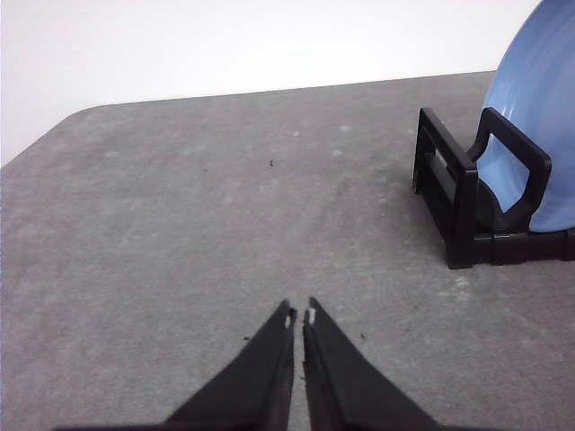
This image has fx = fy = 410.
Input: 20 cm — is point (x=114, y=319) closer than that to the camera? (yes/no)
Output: no
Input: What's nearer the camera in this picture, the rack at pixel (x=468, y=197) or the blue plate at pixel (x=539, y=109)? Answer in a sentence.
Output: The rack sits closer.
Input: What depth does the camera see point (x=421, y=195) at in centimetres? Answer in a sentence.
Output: Its depth is about 38.2 cm.
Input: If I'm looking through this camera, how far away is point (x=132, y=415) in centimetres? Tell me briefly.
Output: About 22.3 cm.
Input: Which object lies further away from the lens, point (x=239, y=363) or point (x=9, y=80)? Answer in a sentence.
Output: It would be point (x=9, y=80).
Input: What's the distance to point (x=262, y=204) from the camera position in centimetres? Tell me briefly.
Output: 39.2 cm.
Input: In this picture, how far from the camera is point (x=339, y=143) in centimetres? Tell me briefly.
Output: Maybe 49.6 cm.
